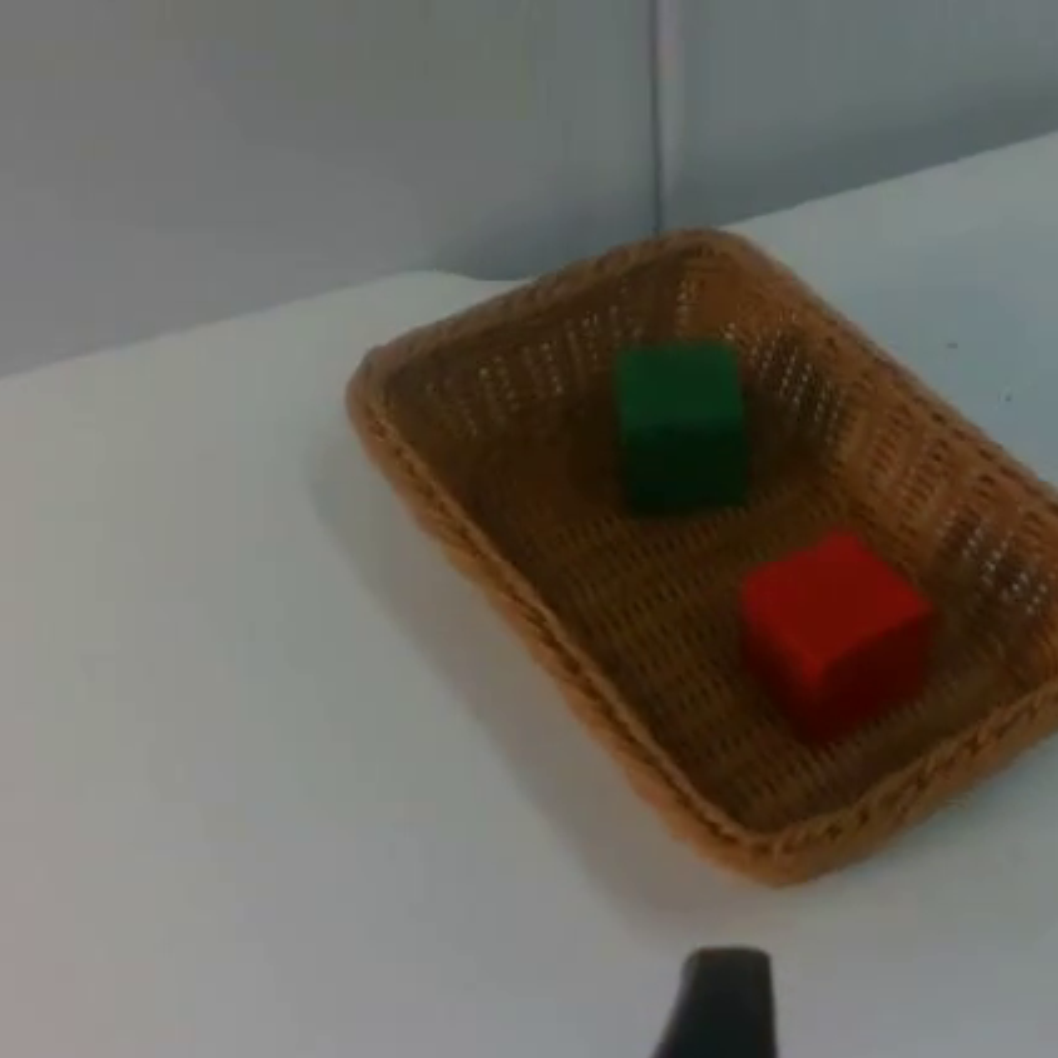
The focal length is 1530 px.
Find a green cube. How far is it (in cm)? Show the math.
Pixel: (683, 422)
Opposite edges: (674, 341), (687, 509)
Size in pixels = √((687 − 674)² + (509 − 341)²) = 169 px
True size ≈ 6.8 cm
Distance = focal length × true size / size in pixels = 1530 × 6.8 / 169 = 61.6 cm
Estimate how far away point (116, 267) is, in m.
0.69
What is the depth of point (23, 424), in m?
0.69
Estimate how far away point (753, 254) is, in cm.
65.8
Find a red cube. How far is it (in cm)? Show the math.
Pixel: (833, 630)
Opposite edges: (784, 559), (894, 706)
Size in pixels = √((894 − 784)² + (706 − 559)²) = 184 px
True size ≈ 6.8 cm
Distance = focal length × true size / size in pixels = 1530 × 6.8 / 184 = 56.5 cm
